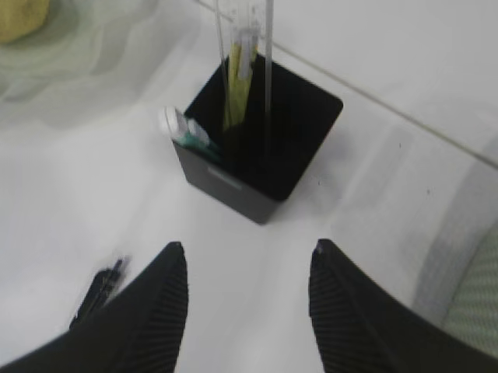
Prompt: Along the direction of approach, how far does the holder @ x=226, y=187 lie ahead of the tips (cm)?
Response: 11.1 cm from the fingertips.

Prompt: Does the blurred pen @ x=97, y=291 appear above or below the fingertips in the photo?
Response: The blurred pen @ x=97, y=291 appears below the fingertips in the photo.

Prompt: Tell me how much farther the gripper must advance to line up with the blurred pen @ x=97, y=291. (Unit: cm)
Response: 11.4 cm more.

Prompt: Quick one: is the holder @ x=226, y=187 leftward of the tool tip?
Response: yes

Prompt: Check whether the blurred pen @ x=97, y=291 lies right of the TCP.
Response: no

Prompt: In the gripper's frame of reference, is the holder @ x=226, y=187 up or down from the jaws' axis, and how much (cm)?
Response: Shift 3.3 cm down.

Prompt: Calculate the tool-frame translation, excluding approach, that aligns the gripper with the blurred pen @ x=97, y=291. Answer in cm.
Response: Go 10.3 cm left and 11.5 cm down.

